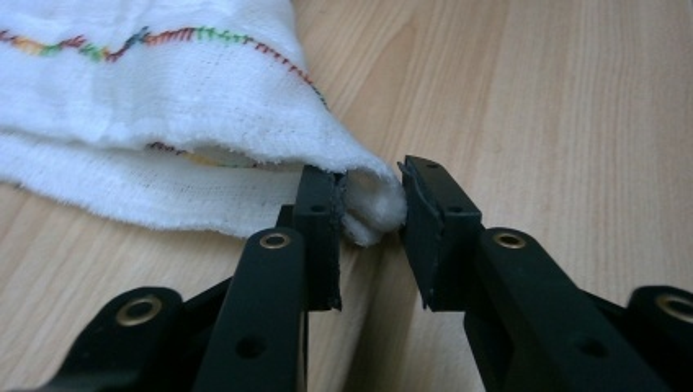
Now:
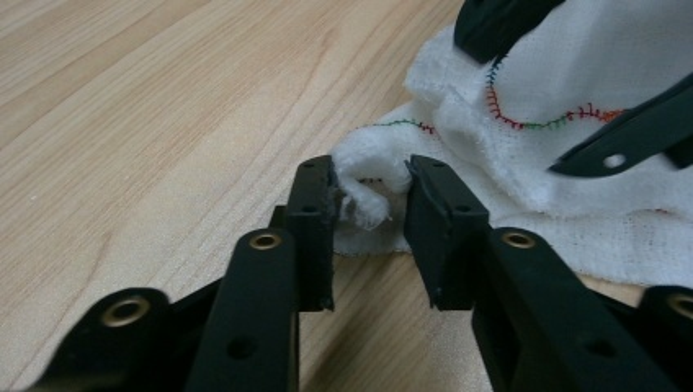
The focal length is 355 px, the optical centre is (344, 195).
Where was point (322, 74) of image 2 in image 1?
out of view
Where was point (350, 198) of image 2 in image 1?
moved
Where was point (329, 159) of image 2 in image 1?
on the gripper
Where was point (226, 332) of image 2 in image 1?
on the gripper
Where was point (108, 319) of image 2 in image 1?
on the gripper
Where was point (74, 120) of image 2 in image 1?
out of view
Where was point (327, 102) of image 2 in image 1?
out of view
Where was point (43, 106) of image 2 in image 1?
out of view
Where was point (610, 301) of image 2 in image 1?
on the gripper
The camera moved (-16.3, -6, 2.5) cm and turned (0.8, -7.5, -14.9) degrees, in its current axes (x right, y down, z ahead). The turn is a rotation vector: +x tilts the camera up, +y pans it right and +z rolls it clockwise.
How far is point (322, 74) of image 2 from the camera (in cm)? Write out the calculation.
In image 1: out of view, so can't triangulate
Estimated depth: about 13.8 cm
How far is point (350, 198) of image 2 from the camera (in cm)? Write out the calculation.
In image 1: it moved, so can't triangulate
Estimated depth: about 8.4 cm
